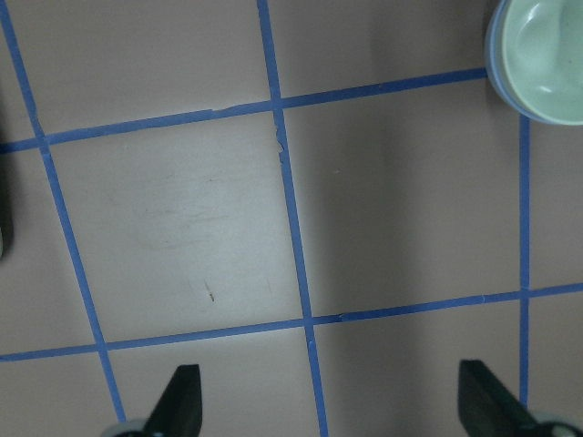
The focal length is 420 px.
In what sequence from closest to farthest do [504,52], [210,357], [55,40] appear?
1. [504,52]
2. [55,40]
3. [210,357]

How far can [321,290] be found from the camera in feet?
1.527

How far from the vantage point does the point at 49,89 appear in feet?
1.348

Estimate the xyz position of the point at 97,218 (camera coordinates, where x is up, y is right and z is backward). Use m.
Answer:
(0.001, -0.207, -0.445)

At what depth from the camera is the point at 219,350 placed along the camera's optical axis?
48.7 cm

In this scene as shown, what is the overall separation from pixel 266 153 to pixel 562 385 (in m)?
0.438

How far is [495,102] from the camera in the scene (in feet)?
1.345

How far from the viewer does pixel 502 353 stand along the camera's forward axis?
0.484 m

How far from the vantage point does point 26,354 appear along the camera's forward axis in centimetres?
49.2

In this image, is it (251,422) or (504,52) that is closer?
(504,52)

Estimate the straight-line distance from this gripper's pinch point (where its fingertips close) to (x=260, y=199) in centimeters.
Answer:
29.2

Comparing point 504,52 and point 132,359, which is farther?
point 132,359

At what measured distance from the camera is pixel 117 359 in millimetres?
492

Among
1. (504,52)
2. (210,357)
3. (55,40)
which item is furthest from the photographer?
(210,357)

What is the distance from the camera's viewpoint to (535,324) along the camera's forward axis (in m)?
0.474

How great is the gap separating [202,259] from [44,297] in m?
0.186

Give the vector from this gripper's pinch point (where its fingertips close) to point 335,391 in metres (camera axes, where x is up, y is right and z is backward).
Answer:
(-0.146, 0.037, -0.340)

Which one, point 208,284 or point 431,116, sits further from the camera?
point 208,284

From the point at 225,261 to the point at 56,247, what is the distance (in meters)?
0.182

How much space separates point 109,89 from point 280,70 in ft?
0.546

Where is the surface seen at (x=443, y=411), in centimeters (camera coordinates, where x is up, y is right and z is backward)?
(-23.0, 17.9, -50.6)

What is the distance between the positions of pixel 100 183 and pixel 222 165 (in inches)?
5.05

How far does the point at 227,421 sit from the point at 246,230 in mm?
245

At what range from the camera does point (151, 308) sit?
1.552 ft

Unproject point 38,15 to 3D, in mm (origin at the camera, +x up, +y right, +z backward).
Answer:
(192, -239, -393)

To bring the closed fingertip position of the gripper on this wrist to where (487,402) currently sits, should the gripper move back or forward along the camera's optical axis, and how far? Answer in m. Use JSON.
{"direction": "back", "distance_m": 0.038}

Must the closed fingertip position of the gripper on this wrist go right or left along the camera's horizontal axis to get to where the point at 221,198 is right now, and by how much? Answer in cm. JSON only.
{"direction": "left", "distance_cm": 8.7}
